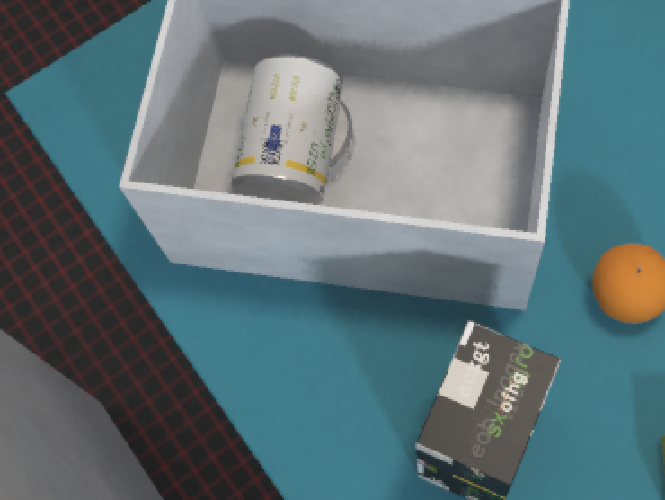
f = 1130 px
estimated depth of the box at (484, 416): 74.3 centimetres
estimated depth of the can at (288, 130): 87.1 centimetres
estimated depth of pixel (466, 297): 91.7 centimetres
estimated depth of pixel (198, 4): 91.3 centimetres
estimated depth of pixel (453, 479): 81.3 centimetres
